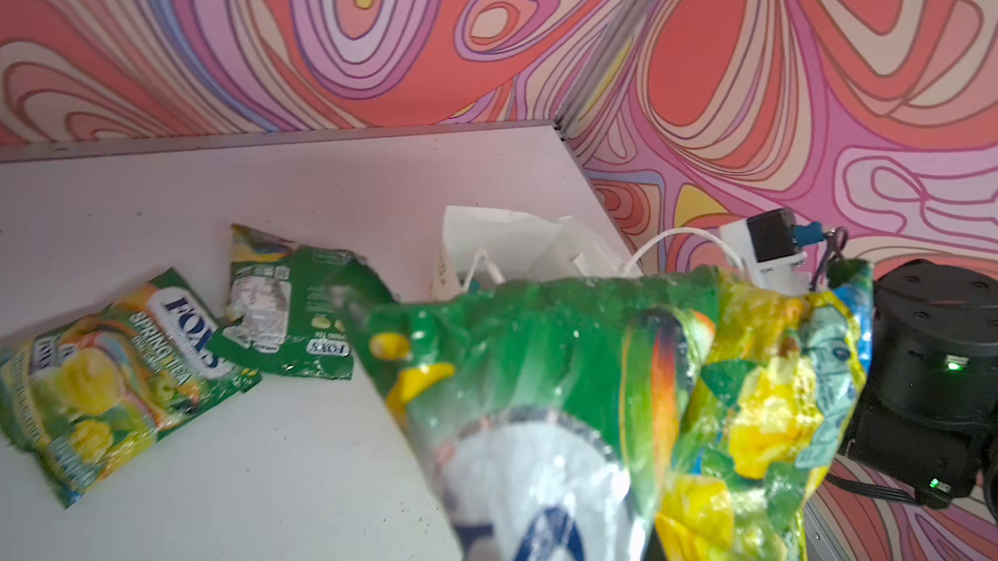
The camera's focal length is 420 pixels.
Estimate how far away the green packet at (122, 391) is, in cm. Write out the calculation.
Physical span ≈ 12.1 cm
Endpoints: (76, 320), (155, 441)
Span in pixels = sqrt((155 - 76)^2 + (441 - 320)^2) = 145 px
Depth = focal length * physical span / span in pixels = 420 * 12.1 / 145 = 35.0 cm
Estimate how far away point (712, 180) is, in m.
0.74
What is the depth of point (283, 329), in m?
0.43
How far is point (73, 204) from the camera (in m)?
0.44
